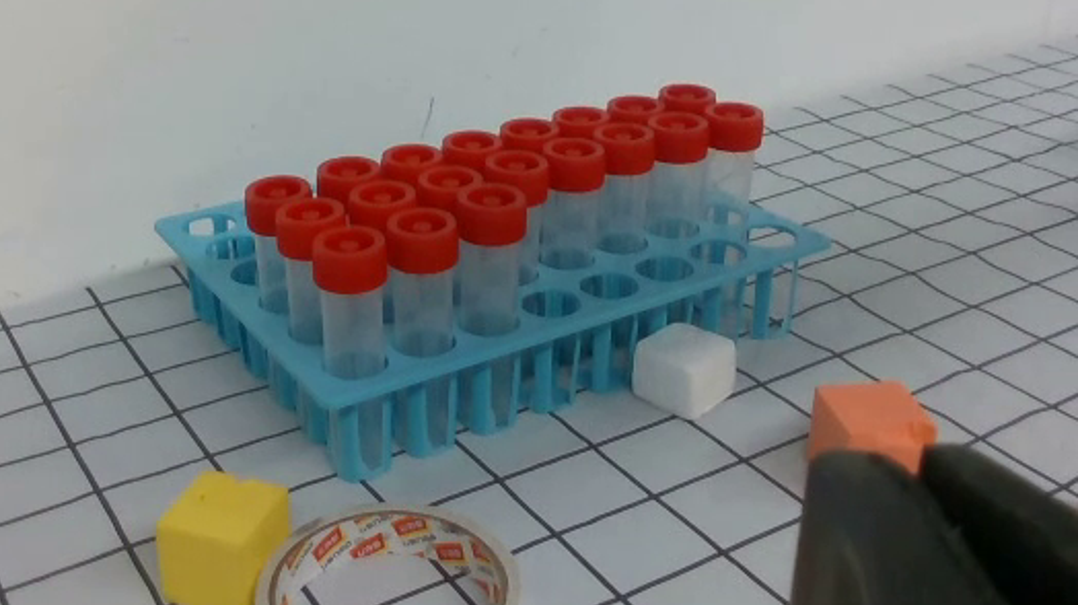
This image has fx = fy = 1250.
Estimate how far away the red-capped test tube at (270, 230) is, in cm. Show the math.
Actual size ≈ 5.2 cm
Endpoints: (258, 288), (282, 175)
Size in pixels = √((282 - 258)² + (288 - 175)²) = 116 px
Depth = focal length · actual size / size in pixels = 1250 · 5.2 / 116 = 56.0 cm
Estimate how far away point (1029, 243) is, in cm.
75.7
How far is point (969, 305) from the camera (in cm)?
68.2
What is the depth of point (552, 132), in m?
0.617
